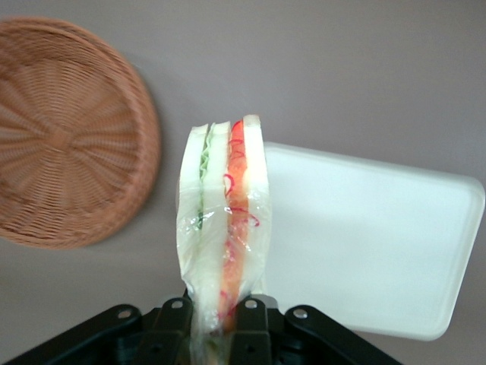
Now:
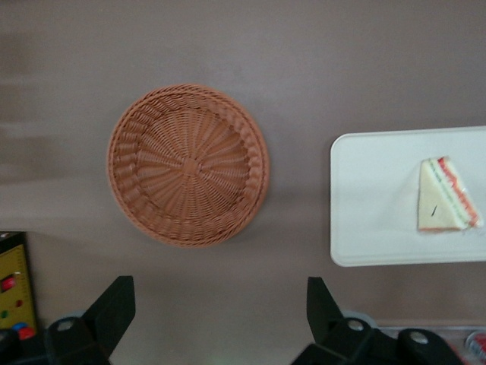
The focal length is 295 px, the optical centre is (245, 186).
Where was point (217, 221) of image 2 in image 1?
[85, 219]
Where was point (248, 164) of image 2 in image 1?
[137, 154]
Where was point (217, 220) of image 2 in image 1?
[83, 217]
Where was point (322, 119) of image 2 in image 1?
hidden
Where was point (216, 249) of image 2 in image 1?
[79, 256]
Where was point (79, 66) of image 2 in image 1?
out of view
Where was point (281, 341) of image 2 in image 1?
out of view
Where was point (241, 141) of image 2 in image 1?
[134, 122]
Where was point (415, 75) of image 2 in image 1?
[366, 95]
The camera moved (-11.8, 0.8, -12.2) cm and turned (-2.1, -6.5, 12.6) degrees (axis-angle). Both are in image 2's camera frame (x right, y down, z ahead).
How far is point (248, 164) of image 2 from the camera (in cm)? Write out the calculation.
Match in image 1: (137, 154)
Lens distortion: small
With the camera's turn undone = (137, 154) rotated by (2.1, 6.5, -12.6) degrees = (168, 164)
Parallax in x = 168 - 248 = -80 px
Pixels from centre = 168 - 245 = -77 px
Depth = (focal length * move right - pixels from centre * move ahead) / parallax = (295 * (-11.8) - (-77) * (-12.2)) / (-80) = (-3481 - 939.4) / (-80) = -4420.4 / (-80) = 55.3 cm
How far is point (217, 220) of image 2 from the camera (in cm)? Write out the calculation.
Match in image 1: (83, 217)
Lens distortion: small
With the camera's turn undone = (83, 217) rotated by (2.1, 6.5, -12.6) degrees = (133, 234)
Parallax in x = 133 - 217 = -84 px
Pixels from centre = 133 - 245 = -112 px
Depth = (focal length * move right - pixels from centre * move ahead) / parallax = (295 * (-11.8) - (-112) * (-12.2)) / (-84) = (-3481 - 1366.4) / (-84) = -4847.4 / (-84) = 57.7 cm
